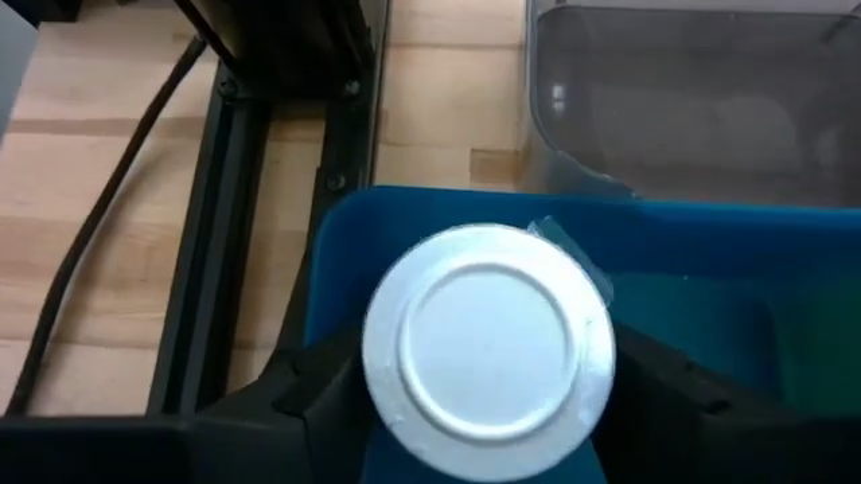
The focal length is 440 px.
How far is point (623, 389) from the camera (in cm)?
7.8
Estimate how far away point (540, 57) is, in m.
0.215
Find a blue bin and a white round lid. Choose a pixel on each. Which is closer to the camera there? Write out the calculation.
Blue bin: pixel (736, 276), depth ≈ 18.1 cm
White round lid: pixel (489, 348), depth ≈ 7.6 cm
Depths: 7.6 < 18.1
Closer to the camera: white round lid
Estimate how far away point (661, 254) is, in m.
0.168
